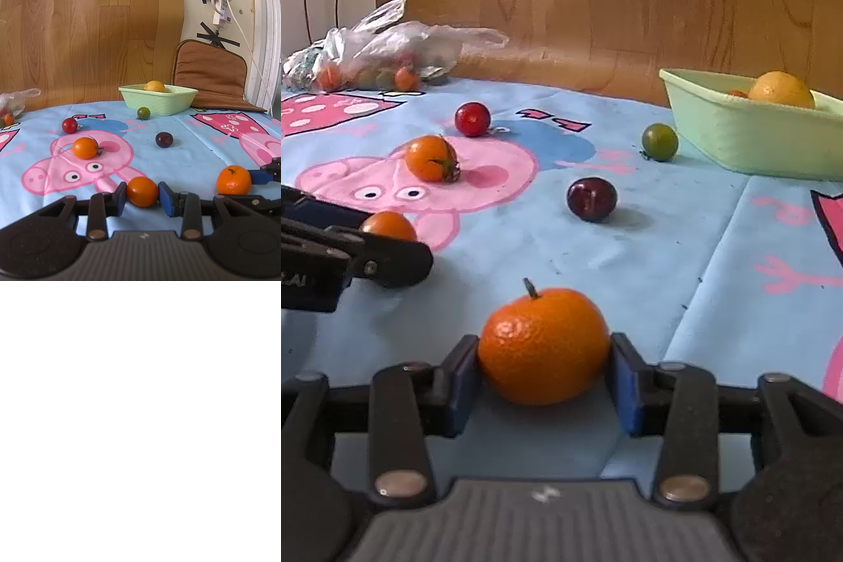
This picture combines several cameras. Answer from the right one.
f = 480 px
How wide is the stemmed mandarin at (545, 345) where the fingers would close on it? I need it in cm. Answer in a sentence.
The stemmed mandarin at (545, 345) is roughly 3.5 centimetres across.
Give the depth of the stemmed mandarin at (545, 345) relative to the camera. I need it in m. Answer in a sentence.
The distance from the camera to the stemmed mandarin at (545, 345) is 0.120 metres.
